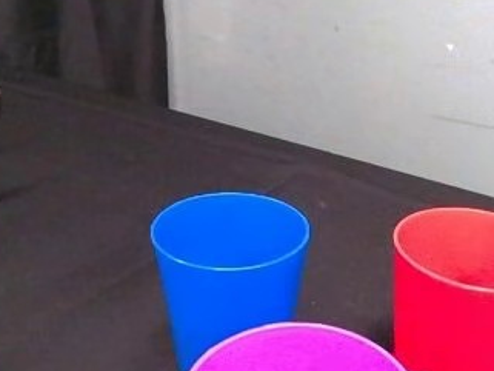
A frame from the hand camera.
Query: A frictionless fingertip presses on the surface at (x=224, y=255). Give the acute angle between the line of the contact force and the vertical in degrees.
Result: 89
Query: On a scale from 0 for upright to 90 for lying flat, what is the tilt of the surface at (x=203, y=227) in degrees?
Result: 4
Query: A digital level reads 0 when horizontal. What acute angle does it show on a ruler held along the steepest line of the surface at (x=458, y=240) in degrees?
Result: 88
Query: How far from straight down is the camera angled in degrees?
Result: 65
